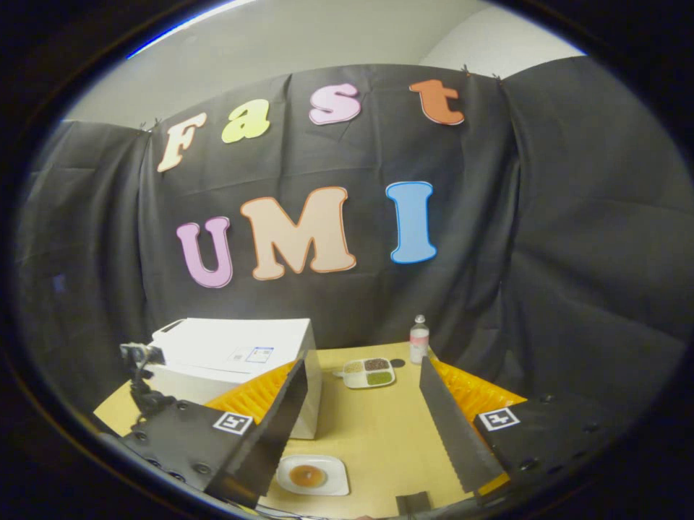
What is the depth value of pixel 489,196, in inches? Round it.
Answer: around 26 inches
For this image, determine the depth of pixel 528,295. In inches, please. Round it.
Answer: around 25 inches
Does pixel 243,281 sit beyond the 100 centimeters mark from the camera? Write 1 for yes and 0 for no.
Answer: 0
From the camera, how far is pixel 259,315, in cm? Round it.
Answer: around 82 centimeters
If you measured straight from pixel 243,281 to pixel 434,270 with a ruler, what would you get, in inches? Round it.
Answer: around 27 inches
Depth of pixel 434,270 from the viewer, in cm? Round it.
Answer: around 76 centimeters
